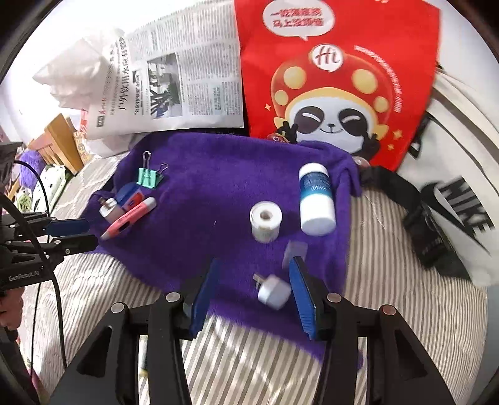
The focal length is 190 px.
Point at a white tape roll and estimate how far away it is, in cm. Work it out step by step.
Location: (265, 215)
Edge pixels: (266, 201), (266, 243)
Size in pixels = 243 - 201 = 42 px
Actual size ≈ 4.2 cm
Distance = focal length × actual size / size in pixels = 190 × 4.2 / 42 = 19.0 cm
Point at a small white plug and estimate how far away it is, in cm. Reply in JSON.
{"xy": [274, 291], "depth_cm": 14.6}
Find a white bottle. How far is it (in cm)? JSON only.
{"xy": [317, 218], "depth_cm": 17.0}
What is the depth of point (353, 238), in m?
0.194
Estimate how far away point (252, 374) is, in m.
0.124
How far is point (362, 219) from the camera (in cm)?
20.7
